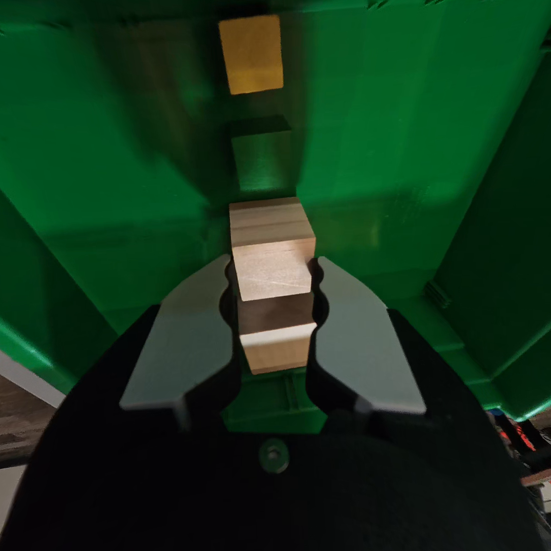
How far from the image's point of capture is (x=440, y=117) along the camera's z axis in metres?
0.133

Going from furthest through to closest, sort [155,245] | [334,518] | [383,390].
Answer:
[155,245] → [383,390] → [334,518]

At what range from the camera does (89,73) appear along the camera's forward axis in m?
0.103

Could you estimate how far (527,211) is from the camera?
0.140 metres

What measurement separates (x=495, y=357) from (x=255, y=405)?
0.536 ft

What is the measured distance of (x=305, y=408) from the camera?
0.579 ft

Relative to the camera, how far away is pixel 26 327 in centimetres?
13.4

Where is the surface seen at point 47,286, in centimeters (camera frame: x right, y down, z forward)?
(-13.0, 0.6, 14.9)

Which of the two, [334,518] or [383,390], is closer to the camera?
[334,518]

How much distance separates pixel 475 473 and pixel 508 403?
0.554 ft

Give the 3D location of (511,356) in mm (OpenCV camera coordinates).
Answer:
(146, 50, 163)

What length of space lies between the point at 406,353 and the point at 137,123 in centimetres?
14.0

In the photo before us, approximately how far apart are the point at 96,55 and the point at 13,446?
298.6 cm

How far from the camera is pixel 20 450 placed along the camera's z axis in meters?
2.038

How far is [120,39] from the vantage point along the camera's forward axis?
0.320 ft

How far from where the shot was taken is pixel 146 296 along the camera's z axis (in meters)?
0.187

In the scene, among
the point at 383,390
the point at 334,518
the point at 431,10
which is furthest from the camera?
the point at 431,10

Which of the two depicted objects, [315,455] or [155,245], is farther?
[155,245]

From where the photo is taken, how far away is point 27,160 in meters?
0.120

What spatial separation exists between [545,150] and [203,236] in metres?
0.182

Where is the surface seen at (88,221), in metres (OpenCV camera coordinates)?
(-0.103, -0.030, 0.144)

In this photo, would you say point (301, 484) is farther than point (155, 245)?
No
